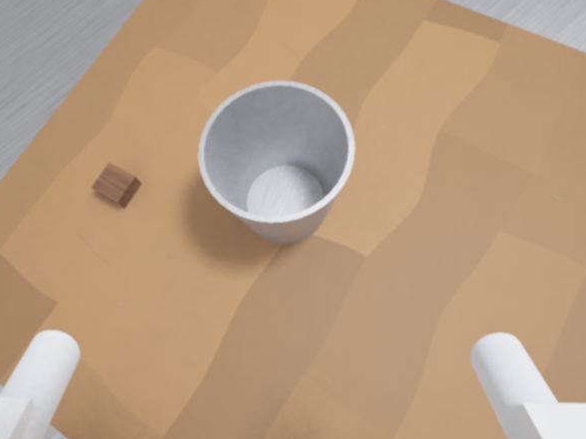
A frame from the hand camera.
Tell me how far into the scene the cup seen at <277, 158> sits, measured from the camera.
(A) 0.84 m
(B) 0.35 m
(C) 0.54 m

B

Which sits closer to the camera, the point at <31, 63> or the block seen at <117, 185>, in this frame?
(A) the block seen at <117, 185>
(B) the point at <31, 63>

A

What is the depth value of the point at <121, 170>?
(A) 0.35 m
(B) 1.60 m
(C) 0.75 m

A

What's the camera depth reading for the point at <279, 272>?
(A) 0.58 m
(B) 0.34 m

B

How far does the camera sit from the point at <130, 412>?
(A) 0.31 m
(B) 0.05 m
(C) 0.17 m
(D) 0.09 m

A

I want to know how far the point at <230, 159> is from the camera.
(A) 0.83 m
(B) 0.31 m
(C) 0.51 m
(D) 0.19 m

B

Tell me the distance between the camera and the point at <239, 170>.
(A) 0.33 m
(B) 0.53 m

A

